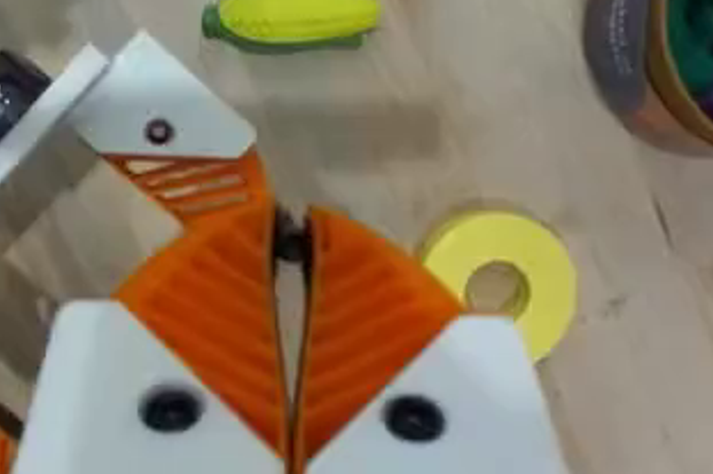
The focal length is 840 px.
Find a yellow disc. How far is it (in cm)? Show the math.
Pixel: (489, 237)
Endpoints: (450, 220), (572, 320)
Size in pixels = √((572 - 450)² + (320 - 220)²) = 158 px
Real size ≈ 8.8 cm
Distance from the camera = focal length · real size / size in pixels = 840 · 8.8 / 158 = 46.8 cm
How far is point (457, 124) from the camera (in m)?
0.459
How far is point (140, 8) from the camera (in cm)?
44.3
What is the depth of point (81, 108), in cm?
26.9
